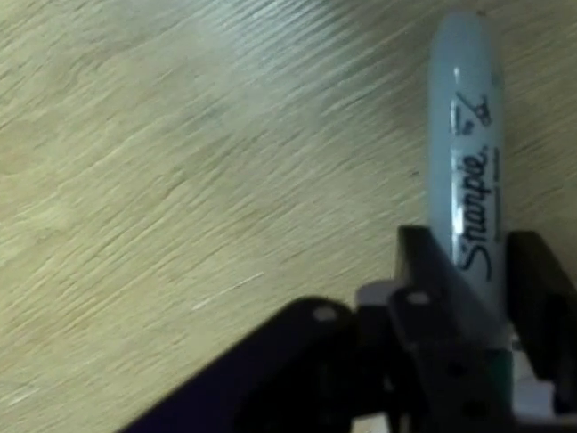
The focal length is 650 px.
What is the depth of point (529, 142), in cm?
30.3
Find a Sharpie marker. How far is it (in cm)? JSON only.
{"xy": [467, 122], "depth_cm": 16.4}
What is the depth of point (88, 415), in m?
0.357
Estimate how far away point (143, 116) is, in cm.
32.5
